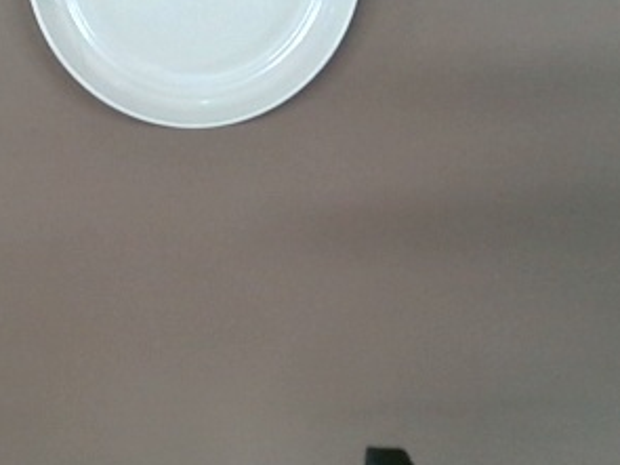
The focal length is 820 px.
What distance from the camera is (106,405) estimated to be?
0.596 metres

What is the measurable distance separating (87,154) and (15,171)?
0.050 m

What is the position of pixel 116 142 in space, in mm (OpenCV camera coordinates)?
(-127, -59, 522)

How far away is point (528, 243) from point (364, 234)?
0.111m

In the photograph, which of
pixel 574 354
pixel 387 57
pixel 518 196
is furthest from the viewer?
pixel 574 354

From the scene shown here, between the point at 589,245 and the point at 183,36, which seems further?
the point at 589,245

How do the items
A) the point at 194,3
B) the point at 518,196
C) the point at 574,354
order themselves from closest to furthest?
the point at 194,3 → the point at 518,196 → the point at 574,354

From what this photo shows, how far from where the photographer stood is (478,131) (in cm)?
54.6

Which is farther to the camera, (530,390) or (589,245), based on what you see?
(530,390)

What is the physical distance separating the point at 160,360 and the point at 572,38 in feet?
1.148

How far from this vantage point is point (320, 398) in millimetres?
610

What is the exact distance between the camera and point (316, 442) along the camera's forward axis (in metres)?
0.624

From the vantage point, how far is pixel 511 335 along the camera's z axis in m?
0.606

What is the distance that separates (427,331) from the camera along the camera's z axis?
598 mm

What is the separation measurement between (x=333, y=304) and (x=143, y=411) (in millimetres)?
161

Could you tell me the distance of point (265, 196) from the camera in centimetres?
54.8

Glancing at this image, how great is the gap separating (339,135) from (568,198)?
0.524ft

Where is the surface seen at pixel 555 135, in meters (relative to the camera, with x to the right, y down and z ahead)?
(0.157, -0.064, 0.553)

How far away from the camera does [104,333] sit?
22.57 inches

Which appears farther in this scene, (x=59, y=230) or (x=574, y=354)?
(x=574, y=354)

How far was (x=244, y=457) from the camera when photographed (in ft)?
2.047

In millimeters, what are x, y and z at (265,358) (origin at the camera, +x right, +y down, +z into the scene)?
(-33, 90, 594)

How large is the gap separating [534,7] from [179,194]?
25.4 centimetres
